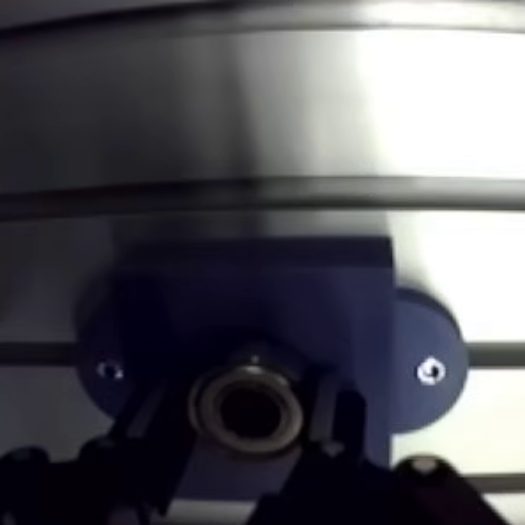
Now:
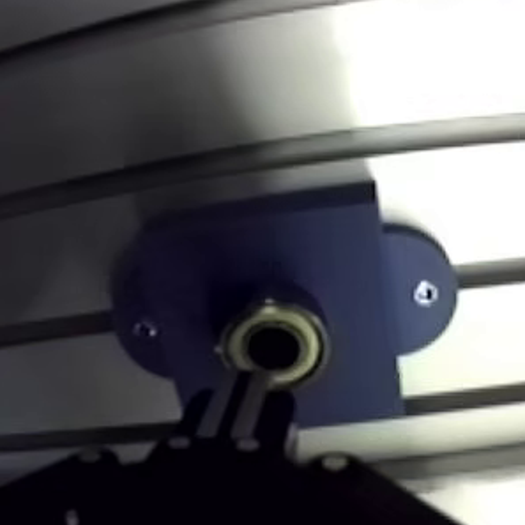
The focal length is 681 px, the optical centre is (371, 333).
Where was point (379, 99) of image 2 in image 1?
[411, 145]
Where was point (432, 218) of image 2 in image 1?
[450, 287]
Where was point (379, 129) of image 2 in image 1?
[407, 180]
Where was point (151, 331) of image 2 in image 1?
[116, 373]
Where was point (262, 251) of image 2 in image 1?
[256, 307]
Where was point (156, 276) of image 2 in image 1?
[131, 319]
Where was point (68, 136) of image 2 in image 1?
[50, 142]
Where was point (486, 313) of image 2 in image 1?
[496, 397]
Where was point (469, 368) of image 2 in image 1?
[469, 453]
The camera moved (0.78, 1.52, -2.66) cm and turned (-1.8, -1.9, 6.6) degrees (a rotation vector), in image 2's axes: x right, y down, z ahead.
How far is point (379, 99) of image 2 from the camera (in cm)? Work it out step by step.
Match in image 1: (411, 145)
Lens distortion: too large to triangulate
Depth: about 20.2 cm
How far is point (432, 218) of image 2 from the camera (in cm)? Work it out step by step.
Match in image 1: (450, 287)
Lens distortion: small
Corrected for the turn = (450, 287) rotated by (1.8, 1.9, -6.6) degrees = (466, 255)
Disparity in y = 255 - 218 = 37 px
Pixels from centre = 255 - 333 = -78 px
Depth = (focal length * move down - pixels from centre * move ahead) / disparity = (681 * 1.52 - (-78) * (-2.66)) / 37 = (1035.12 - 207.48) / 37 = 827.64 / 37 = 22.4 cm
